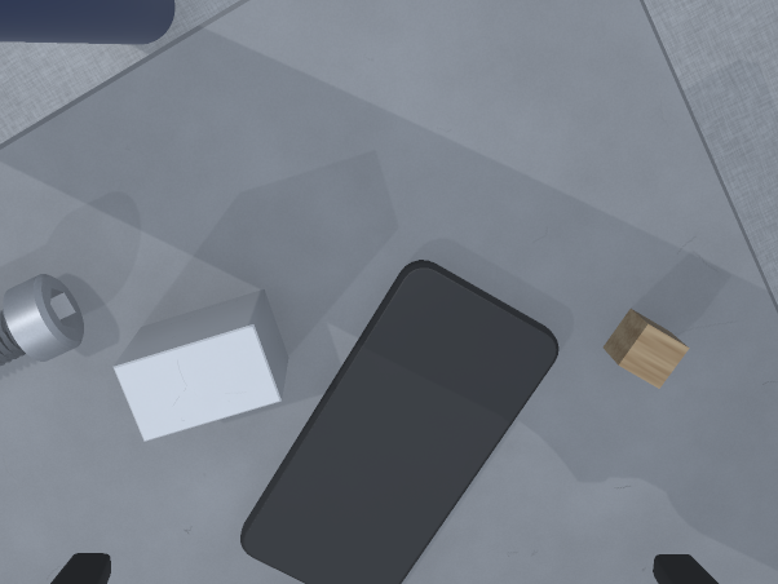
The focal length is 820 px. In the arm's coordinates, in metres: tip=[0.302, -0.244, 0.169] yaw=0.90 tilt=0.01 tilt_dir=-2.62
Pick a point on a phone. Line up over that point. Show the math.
Phone: pixel (399, 432)
Where the gripper would land: (357, 273)
Error right in the picture ≈ 0.018 m
Error up in the picture ≈ -0.065 m
Picture right, in the arm's axes = (cos(yaw), sin(yaw)) = (cos(0.90), sin(0.90)) = (0.622, 0.783)
Picture up, in the arm's axes = (-sin(yaw), cos(yaw)) = (-0.783, 0.622)
Move = error right × picture right + error up × picture up = 0.018 × (0.622, 0.783) + (-0.065) × (-0.783, 0.622) = (0.062, -0.026) m
Goal = tip + move = (0.302, -0.244) + (0.062, -0.026) = (0.364, -0.270) m
Length of the move = √(0.062² + (-0.026)²) = 0.067 m
Lined up already (within 0.02 m)? 0.067 ≥ 0.02, so no
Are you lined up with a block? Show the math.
Block: pixel (203, 366)
Where the gripper would land: (357, 273)
Error right in the picture ≈ -0.055 m
Error up in the picture ≈ -0.022 m
Picture right, in the arm's axes = (cos(yaw), sin(yaw)) = (cos(0.90), sin(0.90)) = (0.622, 0.783)
Picture up, in the arm's axes = (-sin(yaw), cos(yaw)) = (-0.783, 0.622)
Move = error right × picture right + error up × picture up = -0.055 × (0.622, 0.783) + (-0.022) × (-0.783, 0.622) = (-0.017, -0.057) m
Goal = tip + move = (0.302, -0.244) + (-0.017, -0.057) = (0.285, -0.301) m
Length of the move = √((-0.017)² + (-0.057)²) = 0.059 m
Lined up (within 0.02 m)? 0.059 ≥ 0.02, so no
